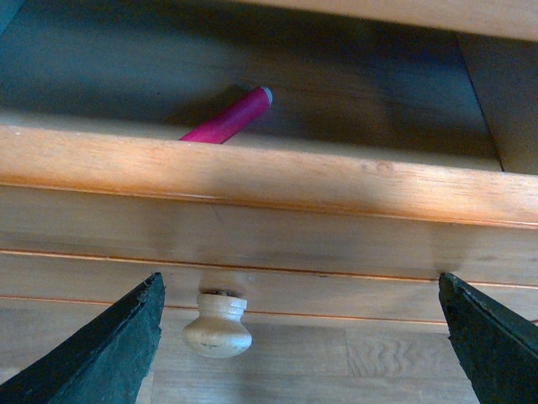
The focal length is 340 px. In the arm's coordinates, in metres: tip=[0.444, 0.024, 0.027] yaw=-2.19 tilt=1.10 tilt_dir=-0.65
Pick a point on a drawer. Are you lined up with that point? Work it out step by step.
Drawer: pixel (269, 180)
Going straight down, the gripper lands at: (295, 281)
Error right in the image ≈ -0.012 m
Error up in the image ≈ 0.004 m
Image right, in the arm's axes = (cos(yaw), sin(yaw)) = (cos(-2.19), sin(-2.19)) = (-0.580, -0.814)
Image up, in the arm's axes = (-sin(yaw), cos(yaw)) = (0.814, -0.580)
Move = error right · image right + error up · image up = -0.012 · (-0.580, -0.814) + 0.004 · (0.814, -0.580) = (0.010, 0.007) m
New position = tip + move = (0.444, 0.024) + (0.010, 0.007) = (0.454, 0.031) m
Length of the move = √(0.010² + 0.007²) = 0.012 m
Lined up (within 0.02 m)? 0.012 < 0.02, so yes
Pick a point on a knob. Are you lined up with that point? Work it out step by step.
Knob: pixel (218, 325)
Going straight down, the gripper lands at: (295, 281)
Error right in the image ≈ -0.023 m
Error up in the image ≈ -0.010 m
Image right, in the arm's axes = (cos(yaw), sin(yaw)) = (cos(-2.19), sin(-2.19)) = (-0.580, -0.814)
Image up, in the arm's axes = (-sin(yaw), cos(yaw)) = (0.814, -0.580)
Move = error right · image right + error up · image up = -0.023 · (-0.580, -0.814) + (-0.010) · (0.814, -0.580) = (0.005, 0.025) m
New position = tip + move = (0.444, 0.024) + (0.005, 0.025) = (0.449, 0.049) m
Length of the move = √(0.005² + 0.025²) = 0.025 m
Lined up (within 0.02 m)? 0.025 ≥ 0.02, so no
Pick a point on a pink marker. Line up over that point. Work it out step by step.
Pink marker: pixel (229, 117)
Going straight down, the gripper lands at: (295, 281)
Error right in the image ≈ -0.030 m
Error up in the image ≈ 0.108 m
Image right, in the arm's axes = (cos(yaw), sin(yaw)) = (cos(-2.19), sin(-2.19)) = (-0.580, -0.814)
Image up, in the arm's axes = (-sin(yaw), cos(yaw)) = (0.814, -0.580)
Move = error right · image right + error up · image up = -0.030 · (-0.580, -0.814) + 0.108 · (0.814, -0.580) = (0.105, -0.038) m
New position = tip + move = (0.444, 0.024) + (0.105, -0.038) = (0.549, -0.014) m
Length of the move = √(0.105² + (-0.038)²) = 0.112 m
Lined up to begin with (within 0.02 m)? 0.112 ≥ 0.02, so no
